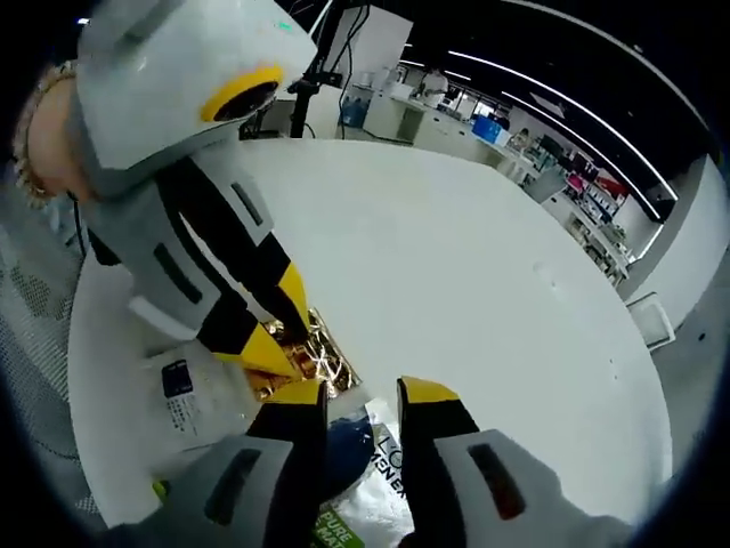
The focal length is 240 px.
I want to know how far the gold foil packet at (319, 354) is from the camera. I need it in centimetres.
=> It's about 14.8 centimetres away.
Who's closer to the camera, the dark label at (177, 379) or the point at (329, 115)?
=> The dark label at (177, 379).
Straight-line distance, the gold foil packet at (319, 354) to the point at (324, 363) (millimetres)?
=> About 7 millimetres.
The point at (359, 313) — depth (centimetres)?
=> 18.0 centimetres.
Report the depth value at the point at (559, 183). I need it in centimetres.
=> I'd say 127.0 centimetres.
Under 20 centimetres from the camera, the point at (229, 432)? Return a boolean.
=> true
